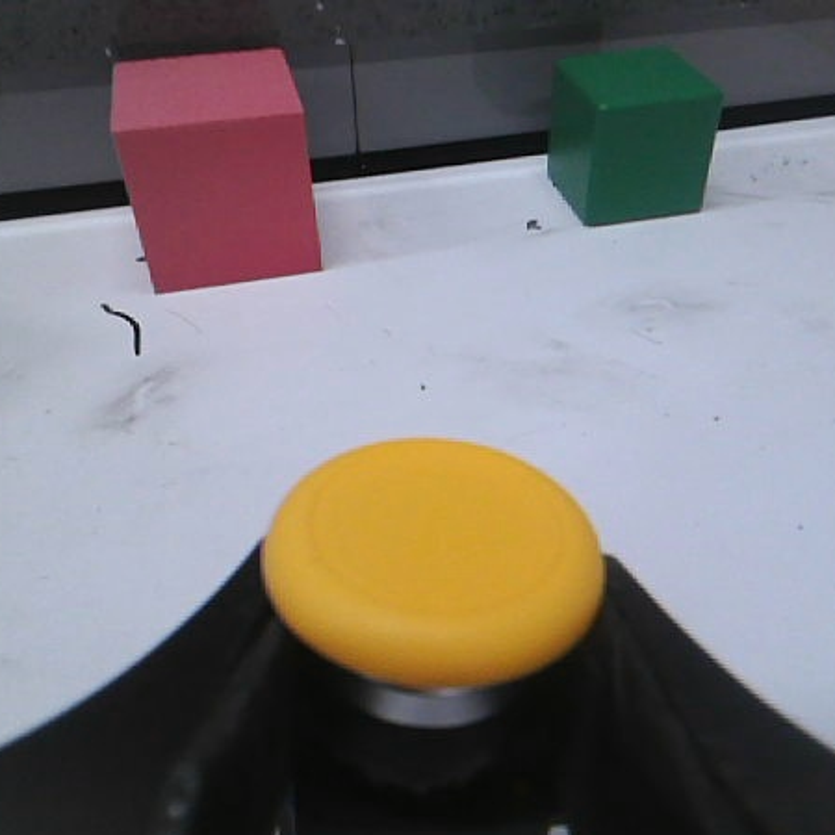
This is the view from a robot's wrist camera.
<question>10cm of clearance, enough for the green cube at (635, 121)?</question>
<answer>Yes.</answer>
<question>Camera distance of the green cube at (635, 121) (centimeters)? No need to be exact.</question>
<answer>33cm.</answer>
